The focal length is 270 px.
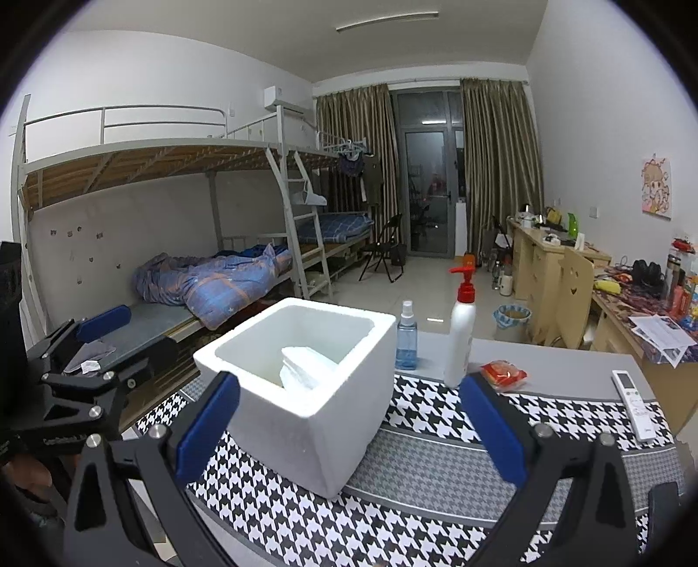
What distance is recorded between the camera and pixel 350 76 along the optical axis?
3.162 m

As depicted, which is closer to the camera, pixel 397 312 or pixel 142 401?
pixel 142 401

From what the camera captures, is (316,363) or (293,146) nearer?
(316,363)

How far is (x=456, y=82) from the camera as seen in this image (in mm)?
2644

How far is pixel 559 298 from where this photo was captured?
1.041 metres

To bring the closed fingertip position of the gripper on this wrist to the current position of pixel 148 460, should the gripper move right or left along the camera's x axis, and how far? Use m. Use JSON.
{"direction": "left", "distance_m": 0.059}

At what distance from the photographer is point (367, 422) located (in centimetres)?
28.6

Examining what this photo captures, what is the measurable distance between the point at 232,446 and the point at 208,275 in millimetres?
1351

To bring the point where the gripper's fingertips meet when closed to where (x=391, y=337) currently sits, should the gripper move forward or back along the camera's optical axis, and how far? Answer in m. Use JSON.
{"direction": "forward", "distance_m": 0.175}

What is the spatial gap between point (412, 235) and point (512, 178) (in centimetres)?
177.9

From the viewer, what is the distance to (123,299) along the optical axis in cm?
159.0

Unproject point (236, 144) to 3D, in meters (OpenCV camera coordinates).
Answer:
(-0.748, -1.014, 1.450)

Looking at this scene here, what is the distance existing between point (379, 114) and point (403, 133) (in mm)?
456

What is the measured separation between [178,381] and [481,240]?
3.719 metres

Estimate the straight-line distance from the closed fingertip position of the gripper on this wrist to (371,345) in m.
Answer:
0.137

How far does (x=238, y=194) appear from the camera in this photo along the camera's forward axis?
2653mm

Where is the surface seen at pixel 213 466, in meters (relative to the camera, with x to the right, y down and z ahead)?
(-0.187, 0.232, 0.278)

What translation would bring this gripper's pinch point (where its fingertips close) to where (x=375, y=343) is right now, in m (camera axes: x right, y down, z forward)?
(0.025, 0.010, 0.138)

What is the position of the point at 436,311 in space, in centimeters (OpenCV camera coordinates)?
(76.8, 12.2, 227.5)

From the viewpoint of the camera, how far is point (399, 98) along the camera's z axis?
315.8 centimetres

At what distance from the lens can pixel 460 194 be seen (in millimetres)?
3389

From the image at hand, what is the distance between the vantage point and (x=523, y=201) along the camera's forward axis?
2880mm

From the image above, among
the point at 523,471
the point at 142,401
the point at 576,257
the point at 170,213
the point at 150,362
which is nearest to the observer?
the point at 523,471

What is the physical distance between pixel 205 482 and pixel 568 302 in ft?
4.504

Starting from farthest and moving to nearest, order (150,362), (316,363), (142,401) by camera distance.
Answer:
1. (142,401)
2. (316,363)
3. (150,362)

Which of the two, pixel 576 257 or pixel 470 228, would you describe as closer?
pixel 576 257

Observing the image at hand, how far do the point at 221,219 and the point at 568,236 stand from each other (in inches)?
131.60
